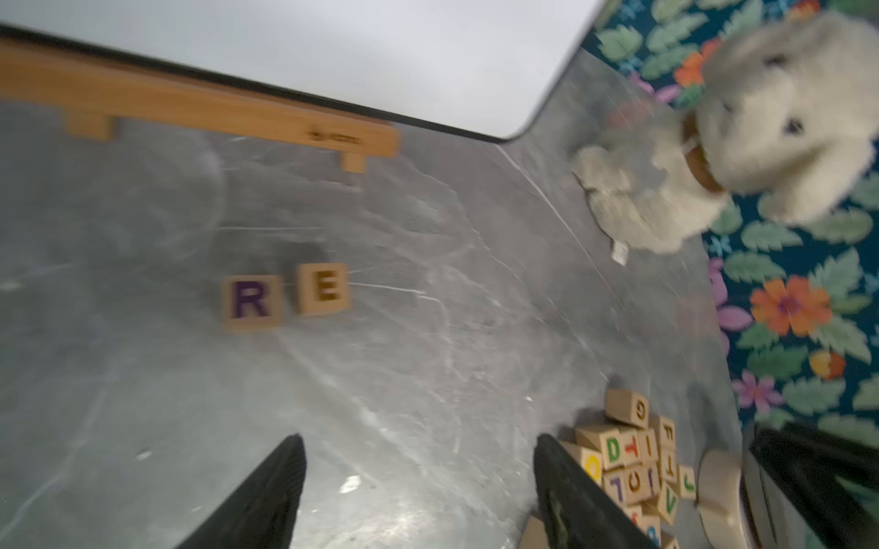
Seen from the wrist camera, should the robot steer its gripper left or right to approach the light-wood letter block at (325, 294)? left
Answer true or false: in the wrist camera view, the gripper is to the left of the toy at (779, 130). true
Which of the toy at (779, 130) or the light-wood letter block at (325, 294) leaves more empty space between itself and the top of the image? the light-wood letter block
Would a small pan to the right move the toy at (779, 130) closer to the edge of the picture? no
